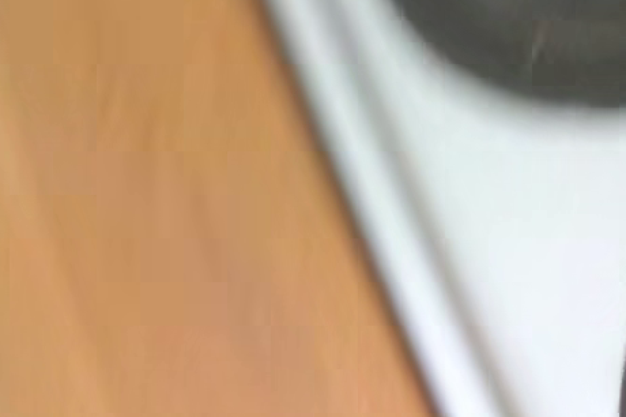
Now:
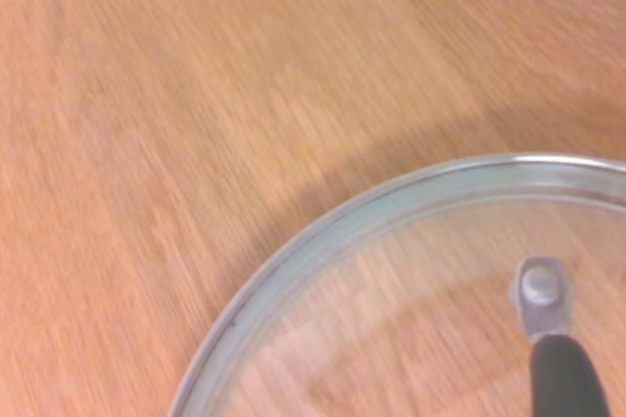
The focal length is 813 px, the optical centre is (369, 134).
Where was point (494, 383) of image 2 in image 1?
out of view
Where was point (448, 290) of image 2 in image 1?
out of view
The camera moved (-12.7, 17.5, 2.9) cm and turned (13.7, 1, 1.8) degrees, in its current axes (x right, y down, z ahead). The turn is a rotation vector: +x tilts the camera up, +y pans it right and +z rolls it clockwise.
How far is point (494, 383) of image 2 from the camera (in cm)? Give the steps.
Same point in image 1: out of view, so can't triangulate
Depth ≈ 21.9 cm
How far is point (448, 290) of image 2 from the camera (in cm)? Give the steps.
Same point in image 1: out of view, so can't triangulate
Depth ≈ 22.8 cm
